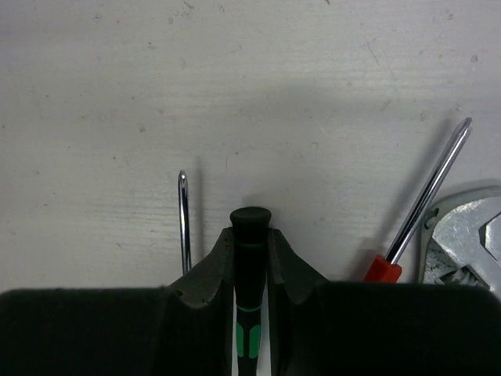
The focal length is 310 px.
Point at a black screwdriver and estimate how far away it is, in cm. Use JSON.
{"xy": [249, 221], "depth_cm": 13.7}
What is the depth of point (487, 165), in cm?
13.6
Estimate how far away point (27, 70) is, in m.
0.15
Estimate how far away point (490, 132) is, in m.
0.13
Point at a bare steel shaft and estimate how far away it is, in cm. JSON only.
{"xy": [463, 129], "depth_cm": 13.3}
